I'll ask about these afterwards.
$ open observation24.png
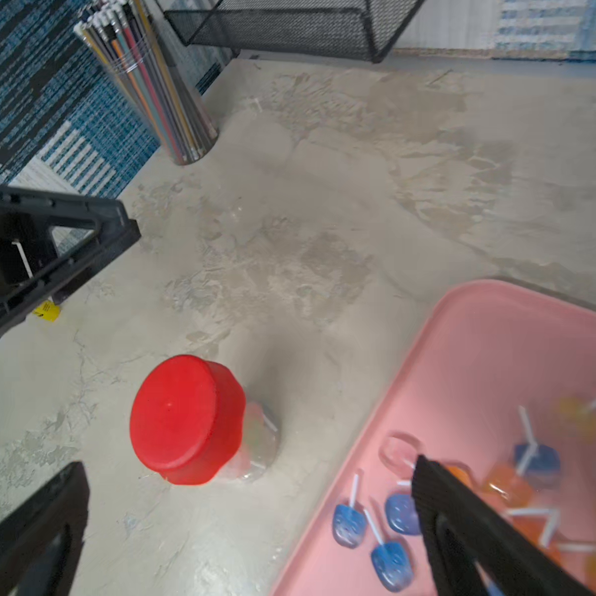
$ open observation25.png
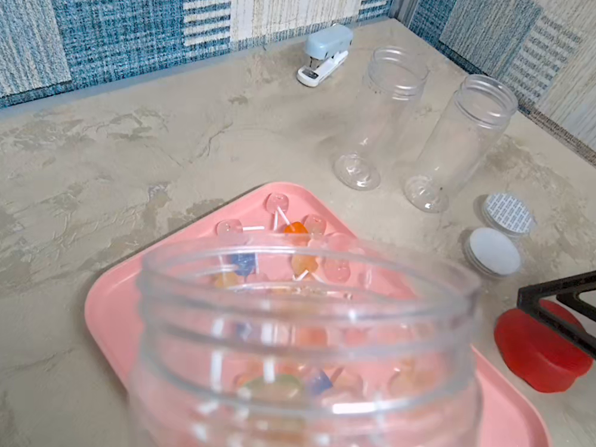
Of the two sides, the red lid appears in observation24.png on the left.
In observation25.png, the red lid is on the right.
